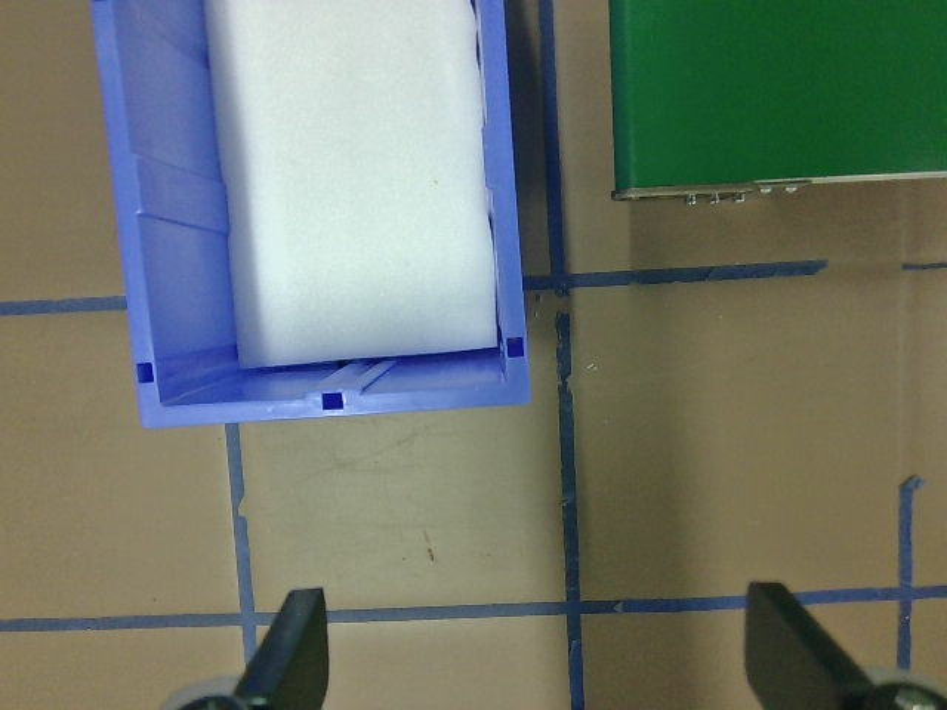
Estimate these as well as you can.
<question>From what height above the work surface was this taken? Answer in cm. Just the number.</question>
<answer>47.8</answer>
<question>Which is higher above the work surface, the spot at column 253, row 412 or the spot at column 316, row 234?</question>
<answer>spot at column 253, row 412</answer>
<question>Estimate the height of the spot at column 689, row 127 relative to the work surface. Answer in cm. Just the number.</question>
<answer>7.0</answer>
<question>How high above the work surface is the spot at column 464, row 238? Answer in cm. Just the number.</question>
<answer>3.4</answer>
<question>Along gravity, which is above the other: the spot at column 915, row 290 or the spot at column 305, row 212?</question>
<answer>spot at column 305, row 212</answer>
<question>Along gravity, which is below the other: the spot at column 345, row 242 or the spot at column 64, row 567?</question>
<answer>spot at column 64, row 567</answer>
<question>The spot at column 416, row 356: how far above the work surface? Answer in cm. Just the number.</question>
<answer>2.5</answer>
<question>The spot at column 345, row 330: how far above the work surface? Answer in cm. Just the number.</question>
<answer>3.5</answer>
